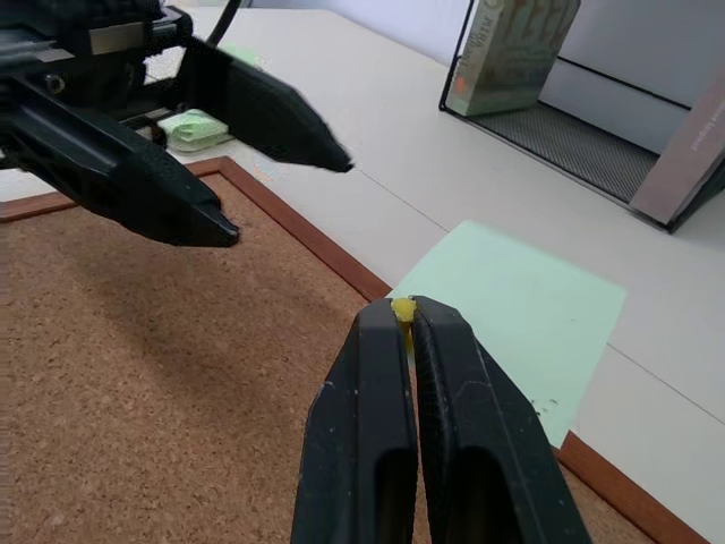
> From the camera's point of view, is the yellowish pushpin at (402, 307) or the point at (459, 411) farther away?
That's the yellowish pushpin at (402, 307).
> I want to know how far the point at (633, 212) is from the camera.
Roughly 43 centimetres.
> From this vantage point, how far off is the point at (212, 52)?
It's about 17 centimetres away.
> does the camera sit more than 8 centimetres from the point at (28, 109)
yep
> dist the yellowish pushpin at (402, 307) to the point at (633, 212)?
Roughly 43 centimetres in a straight line.
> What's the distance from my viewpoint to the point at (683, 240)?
I'd say 40 centimetres.
